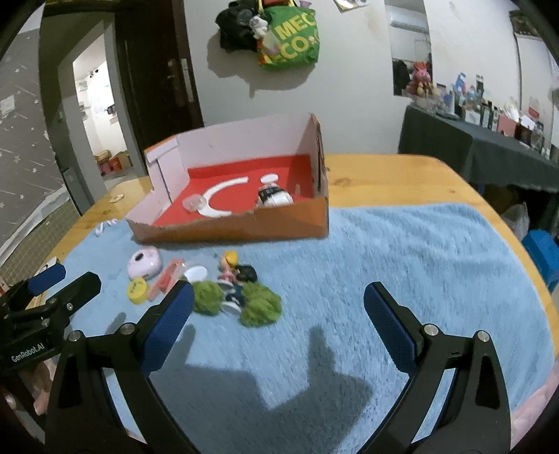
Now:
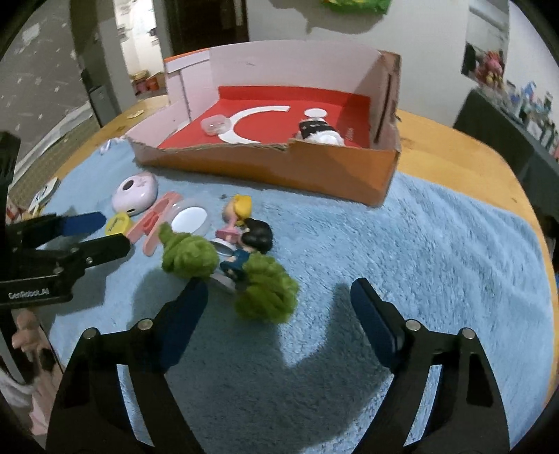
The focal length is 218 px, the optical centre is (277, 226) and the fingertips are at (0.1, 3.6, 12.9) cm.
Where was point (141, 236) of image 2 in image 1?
[158, 293]
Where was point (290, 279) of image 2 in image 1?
[274, 293]
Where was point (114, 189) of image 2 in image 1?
[125, 261]
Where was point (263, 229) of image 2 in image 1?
[249, 269]
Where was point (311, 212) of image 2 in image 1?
[279, 252]
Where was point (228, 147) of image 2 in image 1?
[212, 219]
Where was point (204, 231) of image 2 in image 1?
[209, 279]
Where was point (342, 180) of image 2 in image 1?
[295, 226]
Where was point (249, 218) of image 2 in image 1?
[238, 265]
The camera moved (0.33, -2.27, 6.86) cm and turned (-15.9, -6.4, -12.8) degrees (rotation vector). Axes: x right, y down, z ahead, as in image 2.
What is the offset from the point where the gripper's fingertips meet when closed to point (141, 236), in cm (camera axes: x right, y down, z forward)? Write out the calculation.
Same point in image 1: (158, 293)
Lens distortion: noticeable, but triangulation still works here
With the camera's turn undone = (158, 293) rotated by (15.9, 6.4, 12.8) degrees = (186, 206)
Shift in x = 186 - 141 = 45 px
Pixels from centre = 186 - 277 = -91 px
Depth = (focal length * move right - pixels from centre * move ahead) / shift = (218 * 0.33 - (-91) * 6.86) / 45 = (71.94 - (-624.26)) / 45 = 696.2 / 45 = 15.5 cm
Right of the camera: about -11.3 cm
Down from the camera: about 0.8 cm
From the fingertips = (right, down, depth) - fingertips = (-11.3, 0.8, 15.5) - (0.1, 3.6, 12.9) = (-11.4, -2.8, 2.6) cm
Between the fingers? no
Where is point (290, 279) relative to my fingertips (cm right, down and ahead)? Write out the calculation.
Same point in image 1: (274, 293)
Lens distortion: small
With the camera's turn undone = (274, 293) rotated by (15.9, 6.4, 12.8) degrees = (290, 231)
Shift in y = 231 - 279 = -48 px
Pixels from centre = 231 - 226 = 5 px
Depth = (focal length * move down - pixels from centre * move ahead) / shift = (218 * (-2.27) - 5 * 6.86) / (-48) = (-494.86 - 34.3) / (-48) = -529.16 / (-48) = 11.0 cm
Right of the camera = (x - centre x) * depth / focal length = (290 - 277) * 11.0 / 218 = 0.7 cm
Down from the camera = (y - centre y) * depth / focal length = (279 - 226) * 11.0 / 218 = 2.7 cm
From the fingertips = (right, down, depth) - fingertips = (0.7, 2.7, 11.0) - (0.1, 3.6, 12.9) = (0.6, -0.9, -1.9) cm
Between the fingers? maybe
